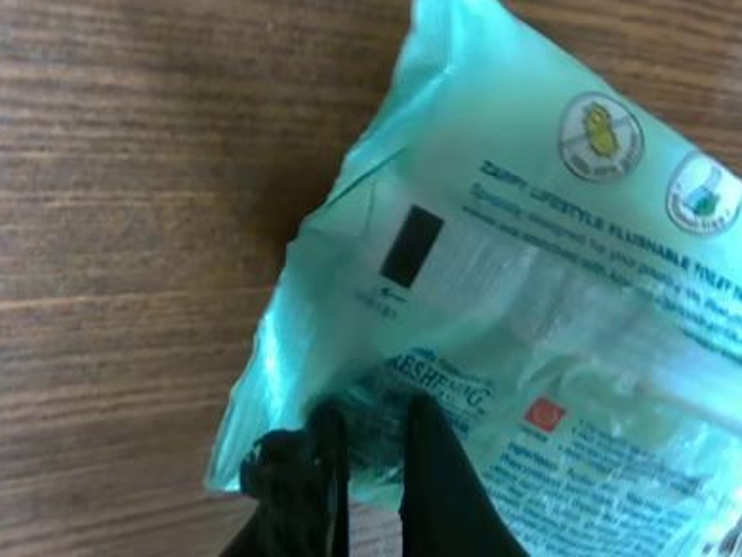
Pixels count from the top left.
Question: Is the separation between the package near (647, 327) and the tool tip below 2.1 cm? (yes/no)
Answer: no

